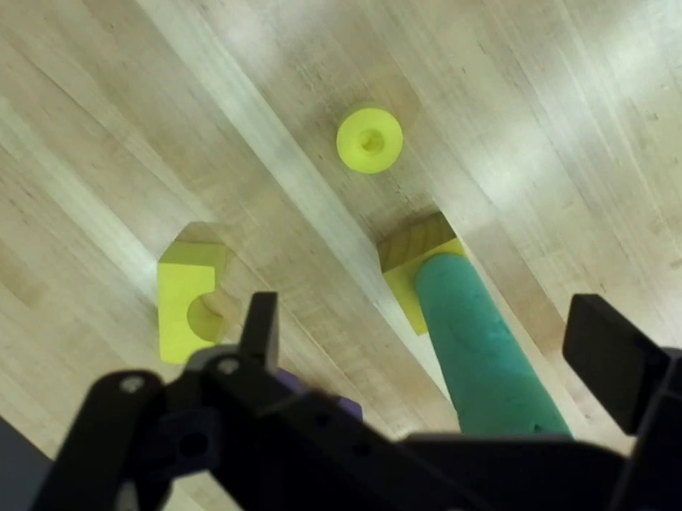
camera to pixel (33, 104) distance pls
About 32.9 centimetres

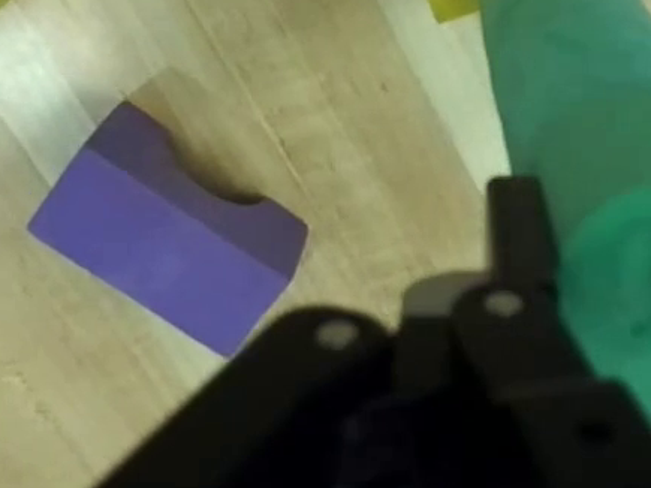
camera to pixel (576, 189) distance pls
About 14.4 centimetres

